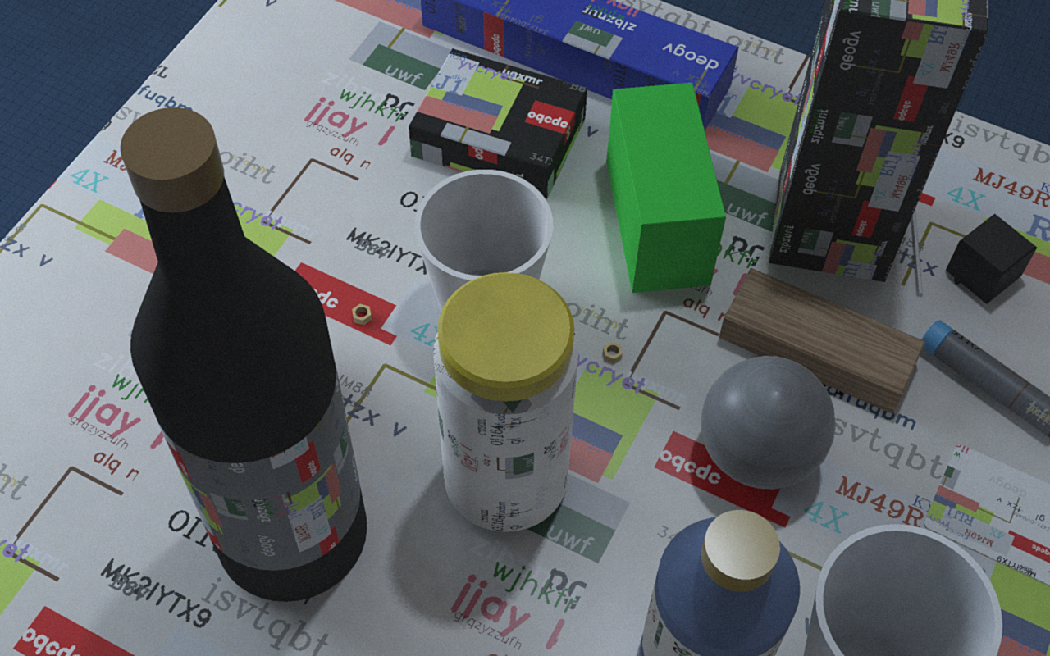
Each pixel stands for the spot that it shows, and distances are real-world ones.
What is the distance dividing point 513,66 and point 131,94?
1.04 m

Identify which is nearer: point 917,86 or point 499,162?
point 917,86

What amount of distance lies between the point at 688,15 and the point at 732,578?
459 millimetres

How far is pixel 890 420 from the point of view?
0.73 m

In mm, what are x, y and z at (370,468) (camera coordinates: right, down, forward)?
(-80, 73, 713)

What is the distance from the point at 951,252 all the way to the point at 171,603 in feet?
1.54

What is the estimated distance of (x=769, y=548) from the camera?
1.807ft

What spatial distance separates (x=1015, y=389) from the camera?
0.72 meters

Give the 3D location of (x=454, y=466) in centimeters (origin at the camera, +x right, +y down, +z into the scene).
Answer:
(-3.3, 6.6, 65.2)

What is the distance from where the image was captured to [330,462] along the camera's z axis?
589 mm

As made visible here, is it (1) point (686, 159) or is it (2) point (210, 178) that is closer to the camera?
(2) point (210, 178)

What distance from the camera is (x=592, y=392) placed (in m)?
0.74

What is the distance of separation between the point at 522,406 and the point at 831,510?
20.5 cm

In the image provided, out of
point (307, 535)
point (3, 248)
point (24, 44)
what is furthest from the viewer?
point (24, 44)

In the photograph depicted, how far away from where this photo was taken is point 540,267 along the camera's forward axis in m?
0.71

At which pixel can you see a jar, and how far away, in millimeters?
(505, 399), 580 millimeters

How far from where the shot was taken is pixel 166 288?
48.9cm

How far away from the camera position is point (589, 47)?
2.711ft
